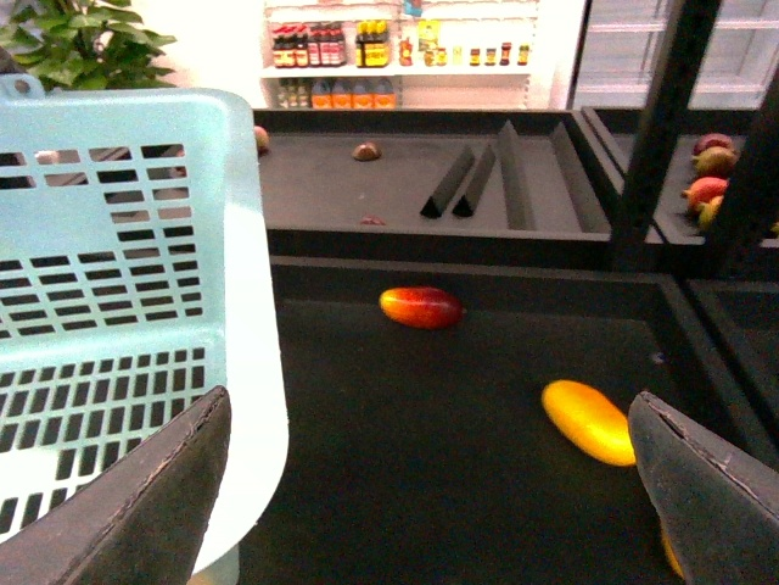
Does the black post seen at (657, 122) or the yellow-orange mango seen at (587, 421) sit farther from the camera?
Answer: black post
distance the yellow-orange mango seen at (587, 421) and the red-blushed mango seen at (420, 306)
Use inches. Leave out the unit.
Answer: 11.3
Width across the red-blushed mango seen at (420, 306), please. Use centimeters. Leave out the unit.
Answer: 6.4
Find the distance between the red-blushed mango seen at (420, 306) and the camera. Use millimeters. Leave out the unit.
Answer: 726
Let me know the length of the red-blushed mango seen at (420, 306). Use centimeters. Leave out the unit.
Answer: 12.6
